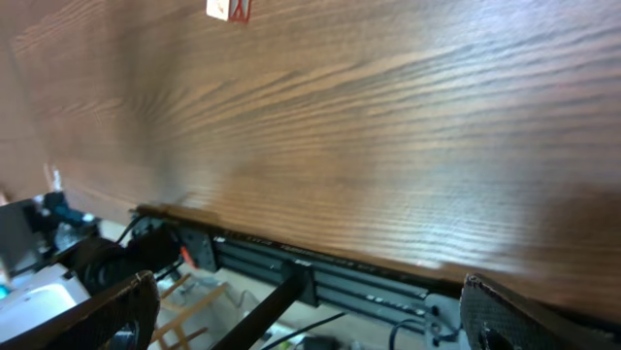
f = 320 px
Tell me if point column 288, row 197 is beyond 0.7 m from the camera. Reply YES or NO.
NO
